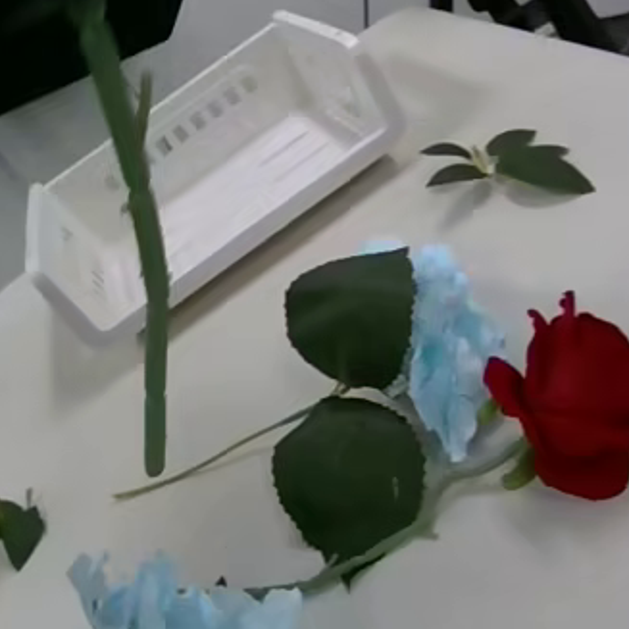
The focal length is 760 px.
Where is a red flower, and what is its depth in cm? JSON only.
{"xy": [585, 399], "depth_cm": 35.2}
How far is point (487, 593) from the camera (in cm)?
35.9
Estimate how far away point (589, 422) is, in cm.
35.1
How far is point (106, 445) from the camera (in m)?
0.622
